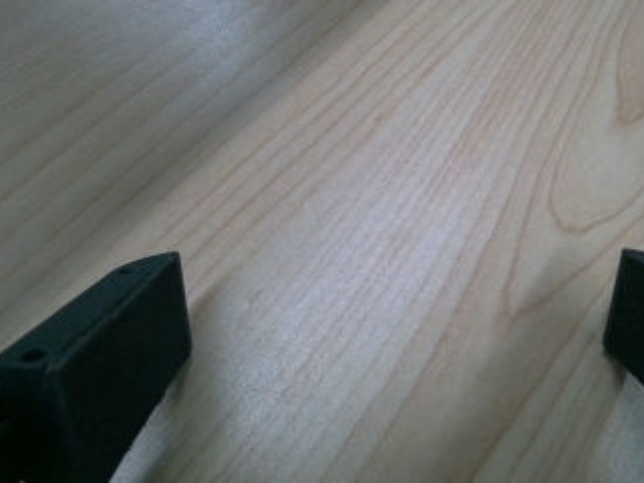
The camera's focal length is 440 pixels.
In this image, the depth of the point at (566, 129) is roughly 12.1 cm.
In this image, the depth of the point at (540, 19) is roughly 14.3 cm.
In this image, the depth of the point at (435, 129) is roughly 12.4 cm.
